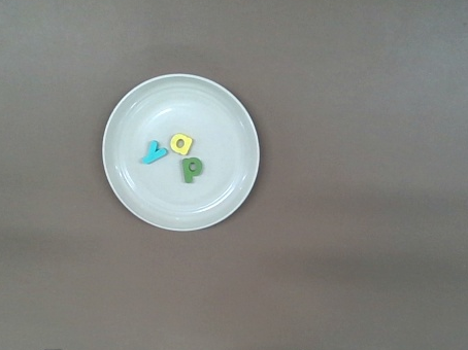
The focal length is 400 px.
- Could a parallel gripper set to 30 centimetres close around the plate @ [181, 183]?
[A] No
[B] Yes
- B
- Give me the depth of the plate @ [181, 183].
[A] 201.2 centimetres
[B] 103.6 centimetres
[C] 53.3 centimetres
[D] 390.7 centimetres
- C
